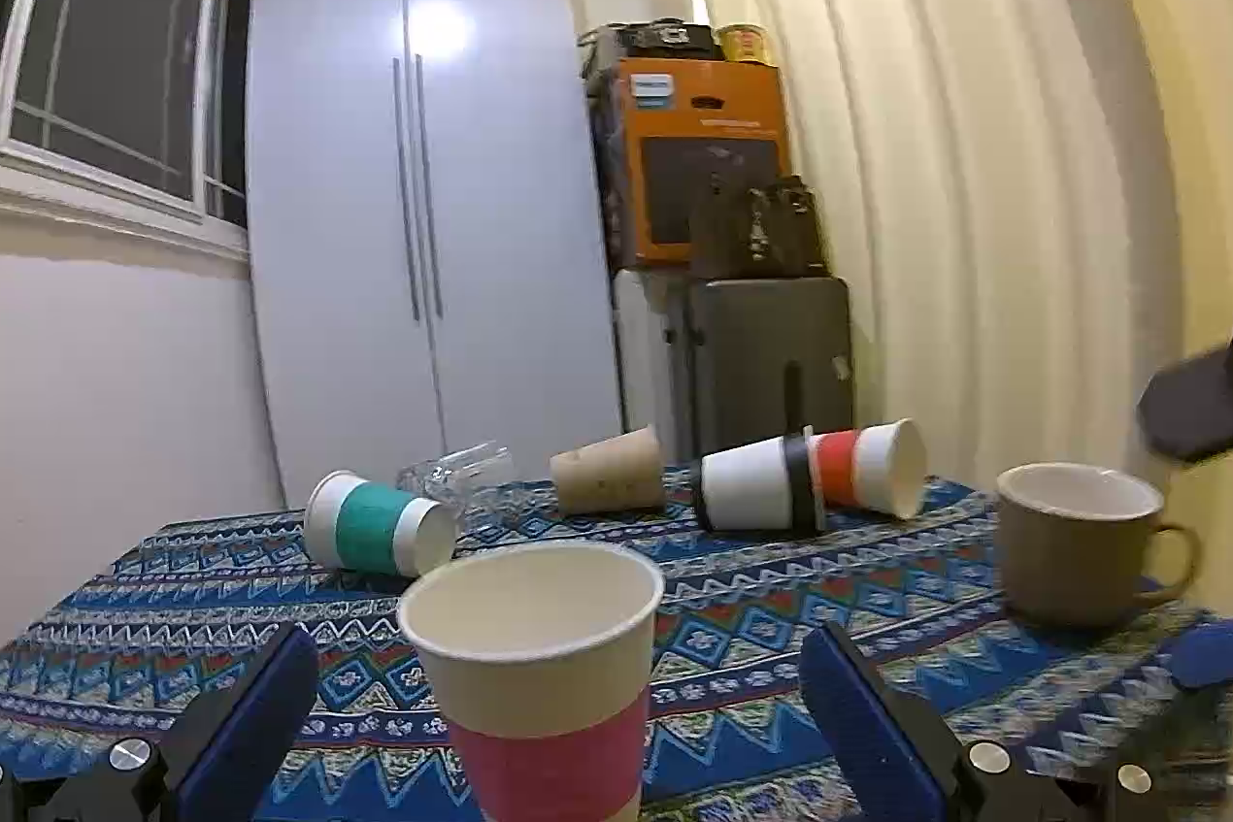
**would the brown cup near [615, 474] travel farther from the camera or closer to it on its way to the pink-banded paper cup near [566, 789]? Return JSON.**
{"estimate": "closer"}

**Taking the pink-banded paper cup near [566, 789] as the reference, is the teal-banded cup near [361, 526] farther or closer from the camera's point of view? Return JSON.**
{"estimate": "farther"}

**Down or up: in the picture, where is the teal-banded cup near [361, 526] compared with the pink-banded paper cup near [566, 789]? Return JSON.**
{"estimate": "up"}

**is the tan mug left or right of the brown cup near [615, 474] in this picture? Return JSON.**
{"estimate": "right"}

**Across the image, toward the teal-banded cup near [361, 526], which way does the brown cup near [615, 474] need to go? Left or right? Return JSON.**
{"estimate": "left"}

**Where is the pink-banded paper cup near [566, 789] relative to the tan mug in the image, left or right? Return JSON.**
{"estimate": "left"}

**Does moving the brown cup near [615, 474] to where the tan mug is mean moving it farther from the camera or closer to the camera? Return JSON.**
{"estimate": "closer"}

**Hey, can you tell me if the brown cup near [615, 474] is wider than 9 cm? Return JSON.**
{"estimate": false}

